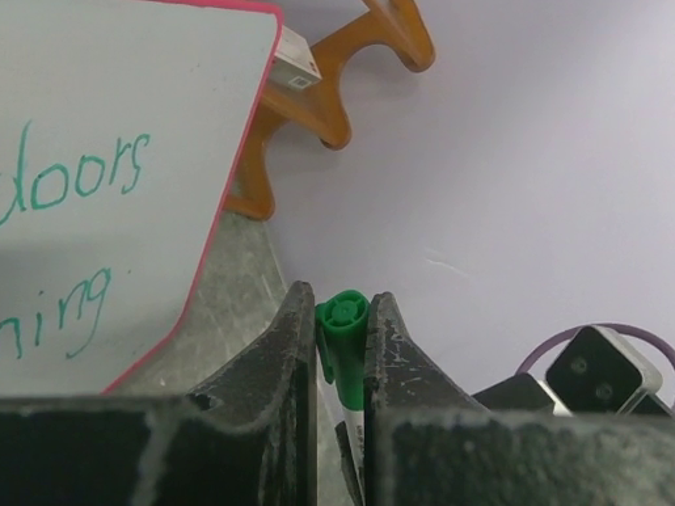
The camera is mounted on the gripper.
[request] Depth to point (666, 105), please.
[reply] 62.2 cm
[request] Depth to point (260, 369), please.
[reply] 9.4 cm
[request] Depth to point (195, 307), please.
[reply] 60.8 cm
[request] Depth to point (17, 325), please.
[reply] 28.9 cm
